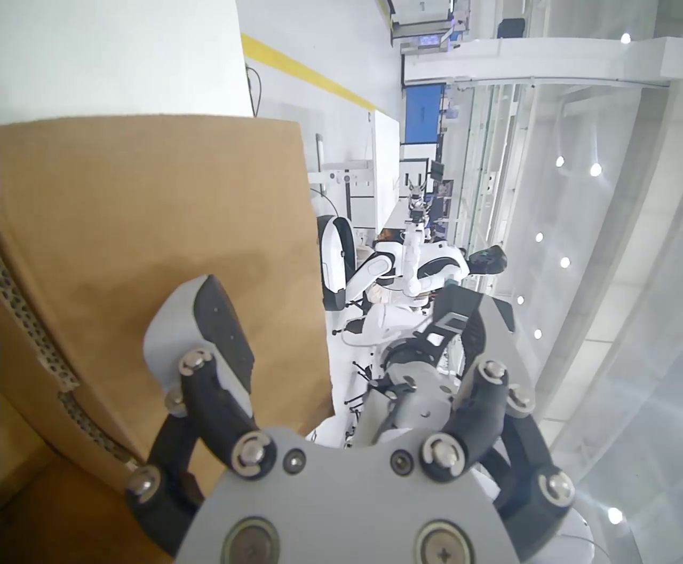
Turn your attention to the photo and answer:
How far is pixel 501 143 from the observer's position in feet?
19.55

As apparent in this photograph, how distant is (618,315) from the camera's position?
14.630 feet

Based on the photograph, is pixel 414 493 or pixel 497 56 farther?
pixel 497 56

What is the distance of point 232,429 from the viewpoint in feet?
0.22

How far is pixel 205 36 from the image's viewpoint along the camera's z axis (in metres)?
0.29

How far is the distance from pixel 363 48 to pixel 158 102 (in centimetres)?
371.3

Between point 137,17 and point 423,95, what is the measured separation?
6627 mm

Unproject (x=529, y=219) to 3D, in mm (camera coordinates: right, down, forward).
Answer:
(4573, -1571, 6315)

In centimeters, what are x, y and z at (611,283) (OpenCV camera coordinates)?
(470.5, 4.0, 425.1)

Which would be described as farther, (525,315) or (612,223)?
(525,315)

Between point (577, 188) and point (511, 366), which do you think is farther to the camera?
point (577, 188)

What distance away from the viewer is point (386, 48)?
383.7 cm

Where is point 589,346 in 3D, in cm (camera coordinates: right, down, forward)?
(493.2, 132.5, 492.1)

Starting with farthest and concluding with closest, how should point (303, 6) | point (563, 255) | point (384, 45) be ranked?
point (563, 255) → point (384, 45) → point (303, 6)

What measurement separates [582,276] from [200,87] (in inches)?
272.45

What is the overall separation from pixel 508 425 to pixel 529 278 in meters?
8.12

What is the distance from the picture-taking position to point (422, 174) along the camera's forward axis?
8.203ft

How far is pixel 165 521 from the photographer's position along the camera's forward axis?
0.06 m

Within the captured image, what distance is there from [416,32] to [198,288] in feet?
19.75

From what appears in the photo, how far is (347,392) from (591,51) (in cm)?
648.3

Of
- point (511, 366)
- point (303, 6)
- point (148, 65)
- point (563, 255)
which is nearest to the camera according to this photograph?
point (511, 366)

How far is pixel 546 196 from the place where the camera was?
584.5cm

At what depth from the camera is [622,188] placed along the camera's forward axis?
4037 mm
